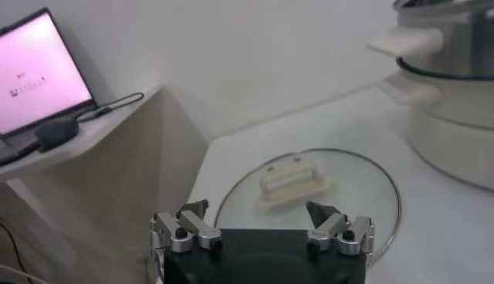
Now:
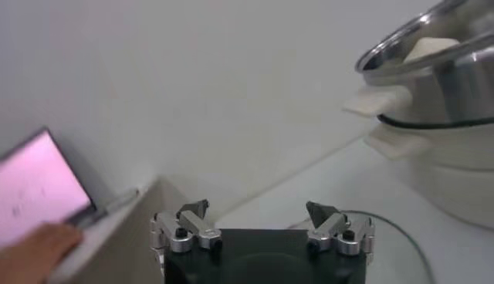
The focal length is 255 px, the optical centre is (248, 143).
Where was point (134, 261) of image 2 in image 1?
[128, 162]
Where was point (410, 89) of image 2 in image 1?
[443, 34]
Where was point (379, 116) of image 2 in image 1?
[398, 61]
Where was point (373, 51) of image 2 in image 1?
out of view
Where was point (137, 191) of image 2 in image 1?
[139, 94]
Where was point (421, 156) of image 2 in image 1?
[427, 106]
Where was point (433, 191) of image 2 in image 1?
[424, 142]
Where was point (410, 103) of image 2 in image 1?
[438, 49]
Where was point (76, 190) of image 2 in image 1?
[76, 81]
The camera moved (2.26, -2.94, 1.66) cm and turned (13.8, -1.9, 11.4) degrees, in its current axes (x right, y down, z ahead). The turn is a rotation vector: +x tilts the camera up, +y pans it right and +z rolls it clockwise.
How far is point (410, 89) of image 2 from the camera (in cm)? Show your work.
In image 1: (443, 34)
Lens distortion: small
Without the rotation = (443, 34) rotated by (-13.8, 1.9, -11.4) degrees = (421, 65)
Shift in y = 65 - 89 = -24 px
Pixels from centre = 65 - 143 = -78 px
Depth = (focal length × move down - pixels from centre × move ahead) / shift = (255 × (-2.94) - (-78) × 1.66) / (-24) = (-749.7 - (-129.48)) / (-24) = -620.22 / (-24) = 25.8 cm
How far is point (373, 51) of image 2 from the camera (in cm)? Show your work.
In image 1: out of view, so can't triangulate
Estimated depth ≈ 37.2 cm
